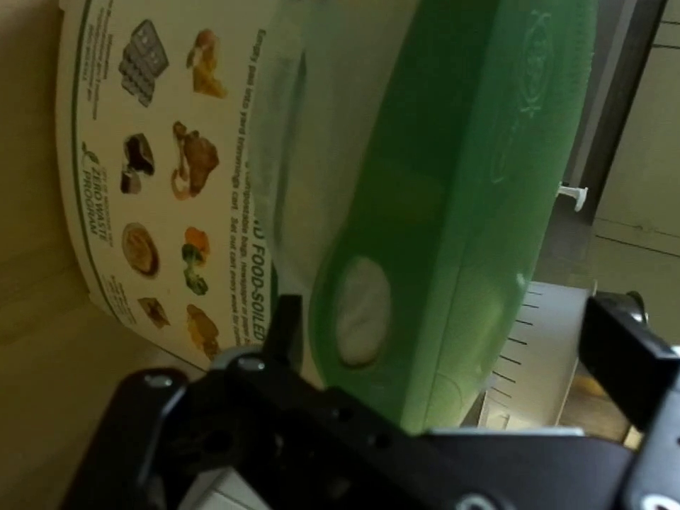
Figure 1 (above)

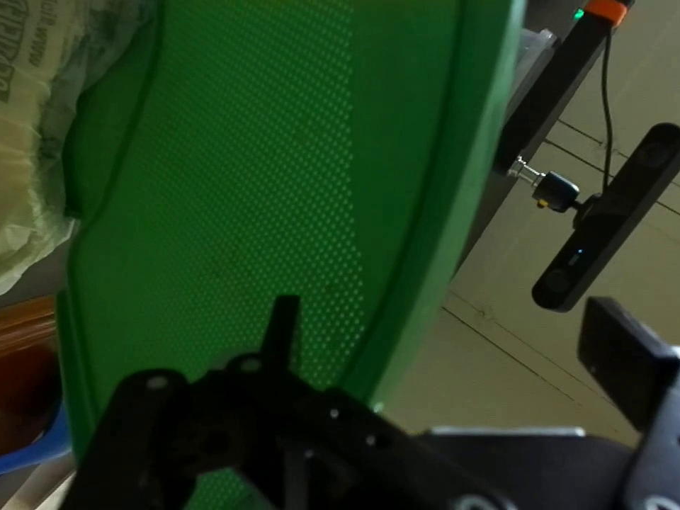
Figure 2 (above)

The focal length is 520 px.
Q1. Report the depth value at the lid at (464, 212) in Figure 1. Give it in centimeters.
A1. about 16.4 centimeters

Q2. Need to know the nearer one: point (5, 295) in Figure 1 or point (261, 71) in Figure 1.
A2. point (261, 71) in Figure 1

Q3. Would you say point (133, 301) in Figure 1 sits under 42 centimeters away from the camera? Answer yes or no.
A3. yes

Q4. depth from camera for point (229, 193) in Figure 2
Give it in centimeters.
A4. about 19.6 centimeters

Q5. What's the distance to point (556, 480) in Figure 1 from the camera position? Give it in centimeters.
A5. about 8.5 centimeters

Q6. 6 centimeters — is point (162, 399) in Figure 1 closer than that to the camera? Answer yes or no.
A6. no

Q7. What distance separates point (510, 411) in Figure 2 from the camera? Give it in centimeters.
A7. about 120.3 centimeters

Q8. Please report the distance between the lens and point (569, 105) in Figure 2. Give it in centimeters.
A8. about 105.3 centimeters

